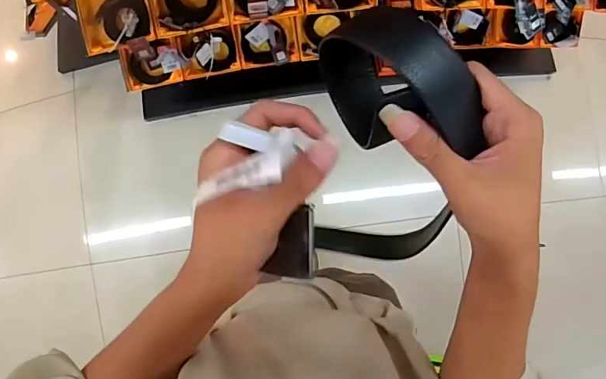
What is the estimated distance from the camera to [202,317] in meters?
0.32

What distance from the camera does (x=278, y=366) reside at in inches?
15.65

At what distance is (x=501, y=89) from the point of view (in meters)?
0.25

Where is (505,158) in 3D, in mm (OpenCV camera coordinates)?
(114, -20, 256)

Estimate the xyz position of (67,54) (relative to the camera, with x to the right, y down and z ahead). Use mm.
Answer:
(-812, -498, 1508)

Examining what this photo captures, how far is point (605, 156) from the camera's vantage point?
1.55m

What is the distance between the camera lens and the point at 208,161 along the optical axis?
28.7 cm

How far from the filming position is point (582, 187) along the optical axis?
5.240 feet

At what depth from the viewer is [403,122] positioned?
0.830 feet

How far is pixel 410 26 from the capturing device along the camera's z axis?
0.25 metres

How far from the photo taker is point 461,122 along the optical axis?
0.840ft

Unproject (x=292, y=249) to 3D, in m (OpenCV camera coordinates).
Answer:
(-0.006, 0.036, 0.288)
